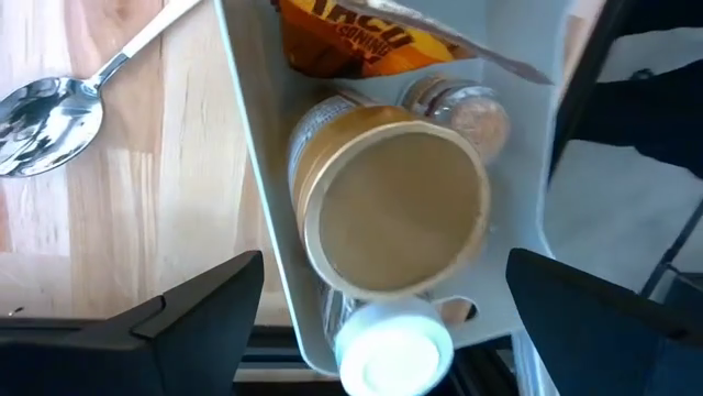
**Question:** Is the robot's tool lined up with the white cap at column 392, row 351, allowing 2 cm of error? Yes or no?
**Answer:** No

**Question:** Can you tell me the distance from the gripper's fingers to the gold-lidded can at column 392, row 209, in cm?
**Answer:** 1.8 cm

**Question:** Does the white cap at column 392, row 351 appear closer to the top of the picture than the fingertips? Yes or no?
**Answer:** No

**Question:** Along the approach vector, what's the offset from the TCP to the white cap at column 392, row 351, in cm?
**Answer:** 0.6 cm

